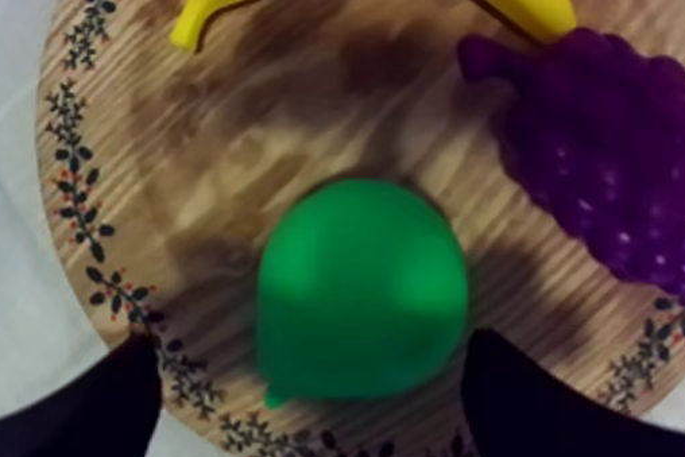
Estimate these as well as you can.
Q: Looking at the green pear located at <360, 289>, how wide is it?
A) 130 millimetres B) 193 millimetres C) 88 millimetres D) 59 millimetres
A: D)
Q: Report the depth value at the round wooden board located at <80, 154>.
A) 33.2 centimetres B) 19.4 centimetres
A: B)
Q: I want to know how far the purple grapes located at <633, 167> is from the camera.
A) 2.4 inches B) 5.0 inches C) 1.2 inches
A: B)
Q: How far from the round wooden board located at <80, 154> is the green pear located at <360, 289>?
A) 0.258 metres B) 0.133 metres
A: B)
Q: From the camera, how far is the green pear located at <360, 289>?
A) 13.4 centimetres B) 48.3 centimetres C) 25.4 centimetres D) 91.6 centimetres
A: A)
